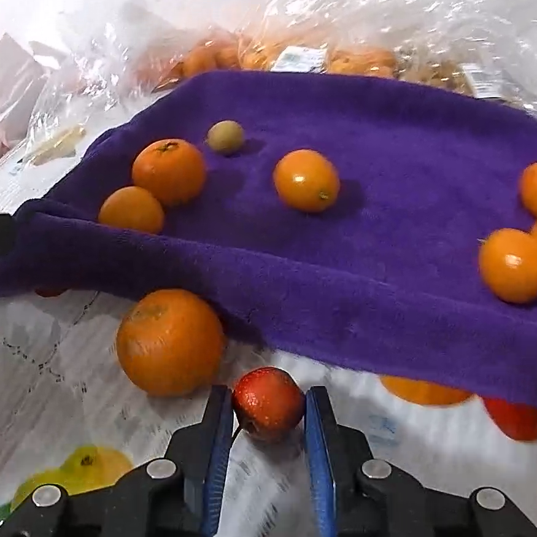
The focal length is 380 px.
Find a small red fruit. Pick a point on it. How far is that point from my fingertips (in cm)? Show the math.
Where the fingertips would meet: at (272, 404), depth ≈ 12.9 cm
Small red fruit: at (267, 403), depth ≈ 11.0 cm
Forward = object depth - fingertip depth = 11.0 - 12.9 = -1.9 cm
Right of the fingertips ≈ -0.1 cm
Down from the fingertips ≈ -0.6 cm
Total distance = sqrt(forward^2 + right^2 + down^2) = sqrt((-1.9)^2 + (-0.1)^2 + (-0.6)^2) = 2.0 cm
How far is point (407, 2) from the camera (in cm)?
26.7
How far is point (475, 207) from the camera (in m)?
0.18
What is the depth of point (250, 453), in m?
0.13
